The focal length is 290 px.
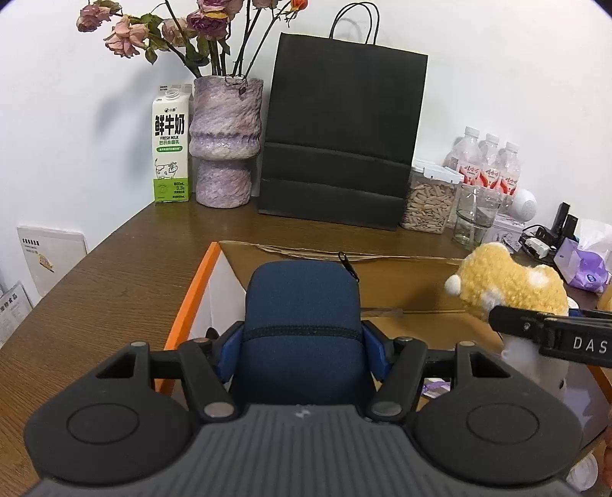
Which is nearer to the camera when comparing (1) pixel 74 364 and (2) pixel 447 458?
(2) pixel 447 458

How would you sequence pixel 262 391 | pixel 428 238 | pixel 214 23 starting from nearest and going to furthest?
pixel 262 391, pixel 214 23, pixel 428 238

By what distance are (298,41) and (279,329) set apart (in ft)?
1.555

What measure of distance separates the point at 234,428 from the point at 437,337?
27.4cm

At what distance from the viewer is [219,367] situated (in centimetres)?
9.4

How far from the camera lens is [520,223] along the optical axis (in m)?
0.563

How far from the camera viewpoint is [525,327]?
0.132 meters

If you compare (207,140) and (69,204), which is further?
(69,204)

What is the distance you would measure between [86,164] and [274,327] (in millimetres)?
799

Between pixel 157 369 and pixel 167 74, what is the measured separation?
0.649 meters

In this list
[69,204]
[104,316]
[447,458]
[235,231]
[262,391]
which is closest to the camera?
[447,458]

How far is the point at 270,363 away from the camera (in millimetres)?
106

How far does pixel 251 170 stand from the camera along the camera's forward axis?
1.723 feet

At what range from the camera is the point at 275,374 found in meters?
0.104

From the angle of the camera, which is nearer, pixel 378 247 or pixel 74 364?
pixel 74 364

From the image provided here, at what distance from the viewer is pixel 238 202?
0.527 m

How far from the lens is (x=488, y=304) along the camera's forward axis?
6.91 inches

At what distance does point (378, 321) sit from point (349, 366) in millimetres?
191

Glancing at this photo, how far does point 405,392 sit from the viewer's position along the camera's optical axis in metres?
0.066

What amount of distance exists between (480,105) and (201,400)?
707 mm

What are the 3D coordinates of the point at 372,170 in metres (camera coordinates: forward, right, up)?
(0.471, 0.120, 0.149)

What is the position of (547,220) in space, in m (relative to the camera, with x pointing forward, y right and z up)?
(0.600, 0.707, 0.105)

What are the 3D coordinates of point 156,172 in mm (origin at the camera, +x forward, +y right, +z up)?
(493, -289, 164)
